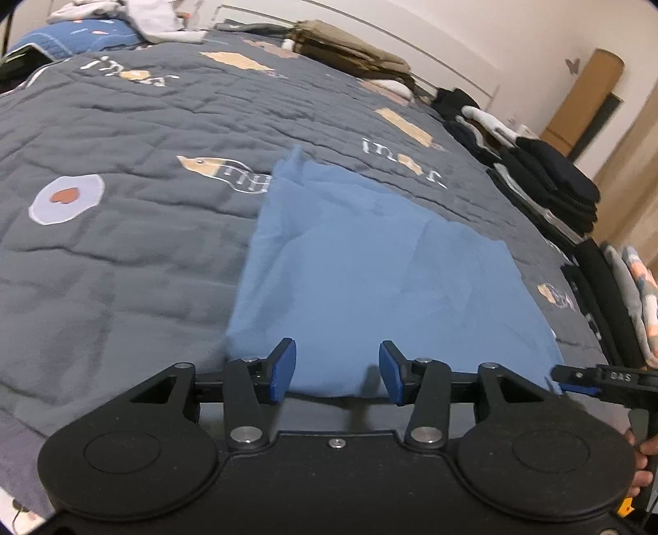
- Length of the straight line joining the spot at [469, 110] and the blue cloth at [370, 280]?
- About 125.5 cm.
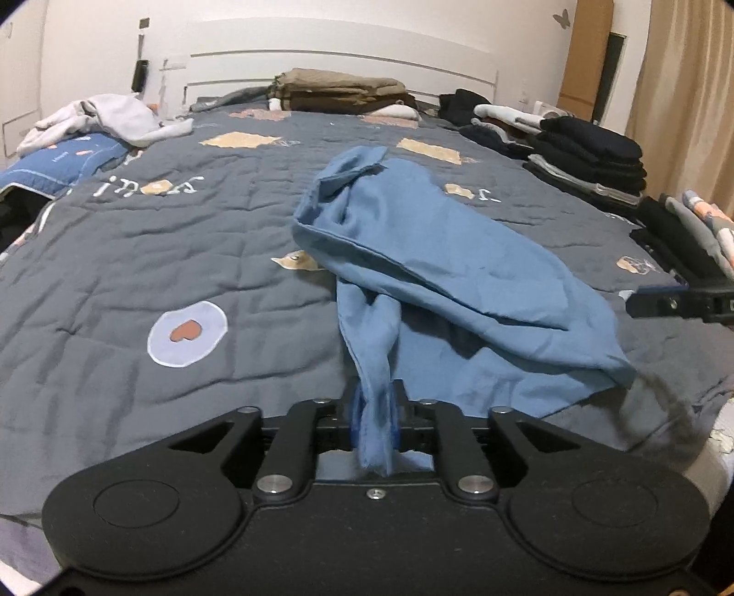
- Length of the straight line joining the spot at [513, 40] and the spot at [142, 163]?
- About 208.1 cm.
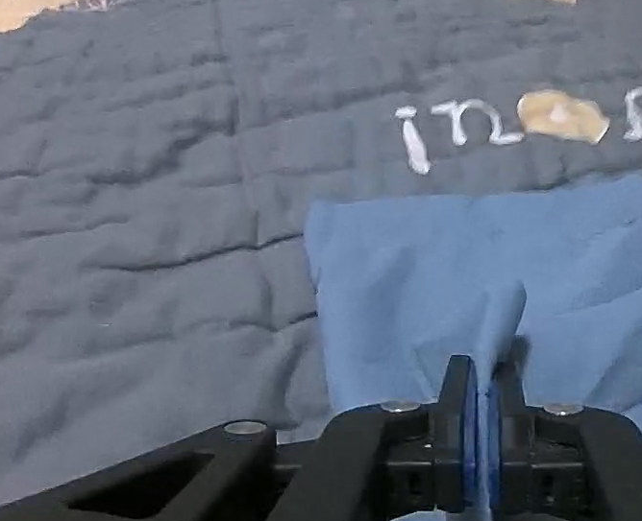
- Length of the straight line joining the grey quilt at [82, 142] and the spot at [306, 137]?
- About 13.2 cm.
